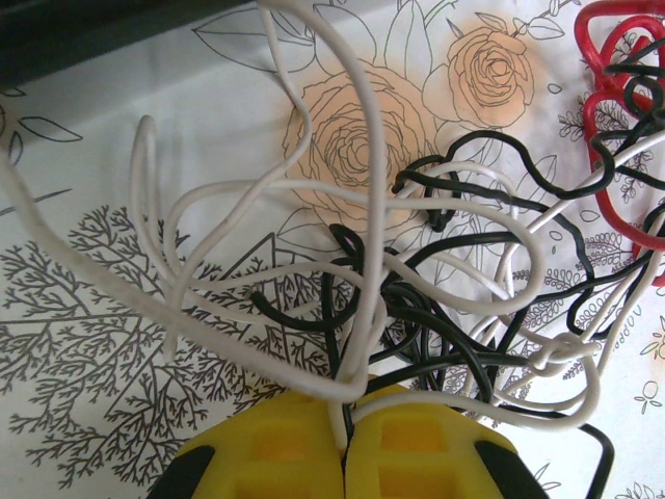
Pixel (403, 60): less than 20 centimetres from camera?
Yes.
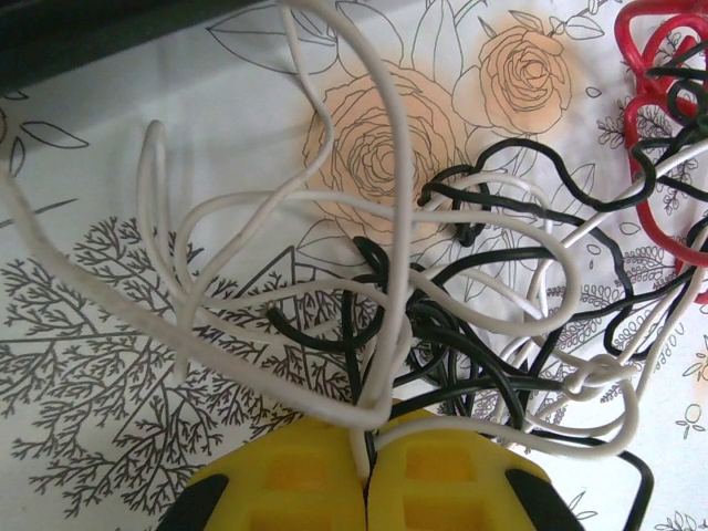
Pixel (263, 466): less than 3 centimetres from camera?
No.
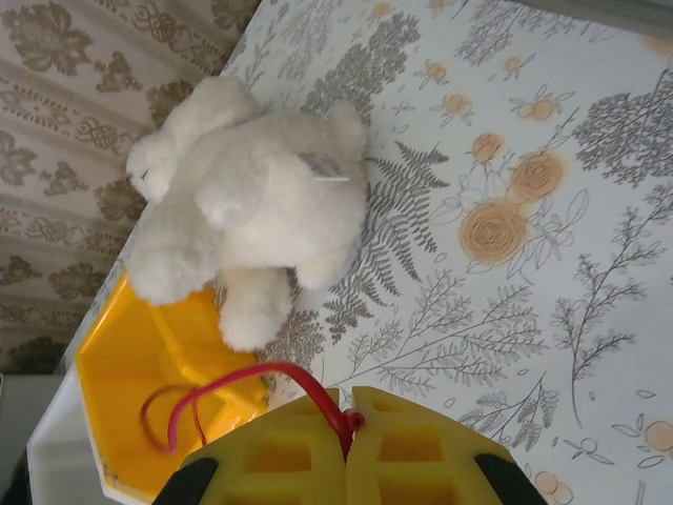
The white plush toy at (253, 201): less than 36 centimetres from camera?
Yes.
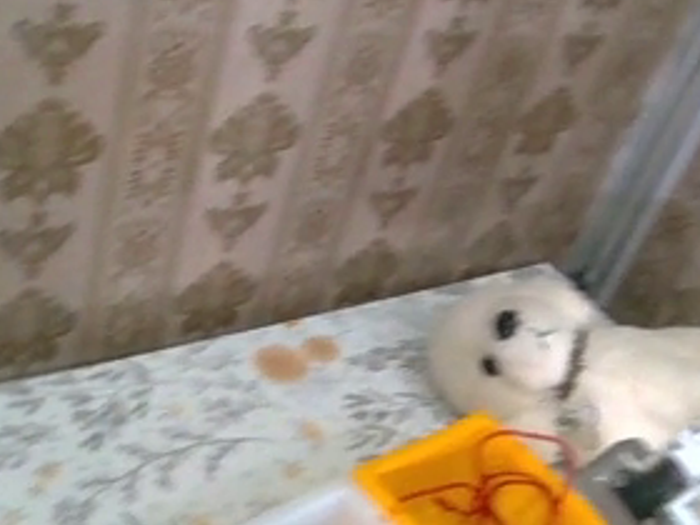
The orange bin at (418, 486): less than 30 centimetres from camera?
No.
